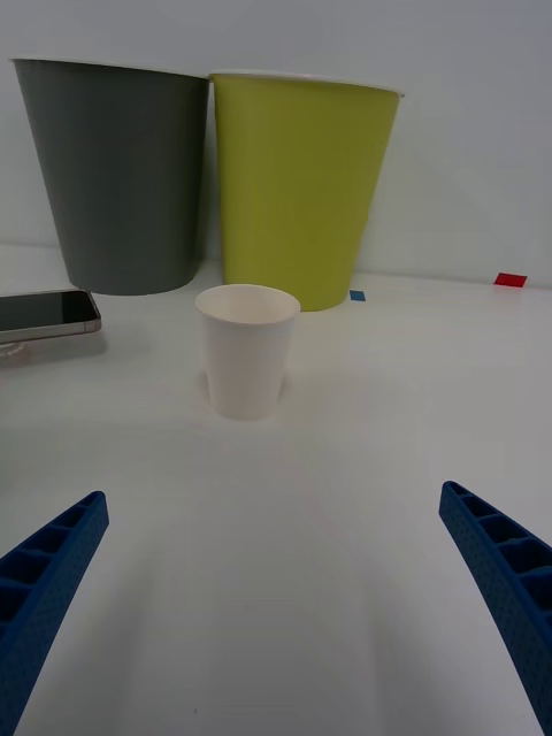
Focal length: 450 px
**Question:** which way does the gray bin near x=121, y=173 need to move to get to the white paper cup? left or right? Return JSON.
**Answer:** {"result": "right"}

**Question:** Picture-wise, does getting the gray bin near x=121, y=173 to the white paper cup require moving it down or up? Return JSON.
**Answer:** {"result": "down"}

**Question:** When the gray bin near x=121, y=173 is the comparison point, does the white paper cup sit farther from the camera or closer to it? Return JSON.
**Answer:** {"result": "closer"}

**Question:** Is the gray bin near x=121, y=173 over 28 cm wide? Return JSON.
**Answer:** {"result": false}

